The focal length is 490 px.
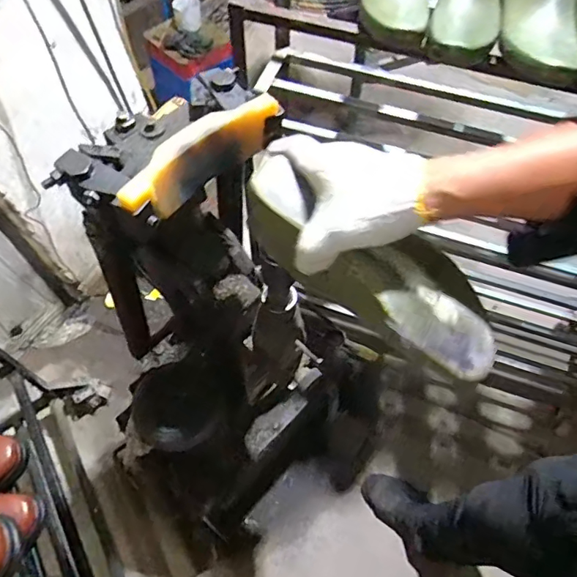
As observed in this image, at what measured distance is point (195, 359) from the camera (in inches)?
42.39

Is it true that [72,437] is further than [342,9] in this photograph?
Yes

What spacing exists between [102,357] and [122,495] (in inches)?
16.03

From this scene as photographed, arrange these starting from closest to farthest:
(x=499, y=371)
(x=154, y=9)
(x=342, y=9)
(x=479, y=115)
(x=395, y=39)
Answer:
(x=395, y=39)
(x=342, y=9)
(x=479, y=115)
(x=499, y=371)
(x=154, y=9)

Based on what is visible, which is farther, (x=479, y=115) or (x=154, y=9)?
(x=154, y=9)

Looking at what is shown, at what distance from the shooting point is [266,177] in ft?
1.433

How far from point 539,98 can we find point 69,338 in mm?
1409

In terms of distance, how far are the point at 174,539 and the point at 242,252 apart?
86.3cm

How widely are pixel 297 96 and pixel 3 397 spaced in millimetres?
1188

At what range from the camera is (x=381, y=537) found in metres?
1.296

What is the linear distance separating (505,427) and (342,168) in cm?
130.0

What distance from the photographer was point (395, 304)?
0.404 metres

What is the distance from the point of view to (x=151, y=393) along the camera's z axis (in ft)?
3.311

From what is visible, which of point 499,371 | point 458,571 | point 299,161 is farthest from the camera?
point 499,371

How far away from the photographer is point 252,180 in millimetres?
435

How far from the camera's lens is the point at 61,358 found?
4.869 feet

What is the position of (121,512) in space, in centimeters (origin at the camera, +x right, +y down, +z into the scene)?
(-45.1, 60.5, 132.2)

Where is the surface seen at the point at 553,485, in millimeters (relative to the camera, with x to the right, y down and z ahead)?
(367, 273, 680)

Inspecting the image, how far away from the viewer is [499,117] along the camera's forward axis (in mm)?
1002

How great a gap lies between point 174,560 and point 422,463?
2.301ft

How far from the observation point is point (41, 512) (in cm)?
75.2

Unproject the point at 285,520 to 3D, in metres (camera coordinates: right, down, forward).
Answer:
(-0.009, 0.618, 1.307)

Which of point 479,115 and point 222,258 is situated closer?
point 222,258
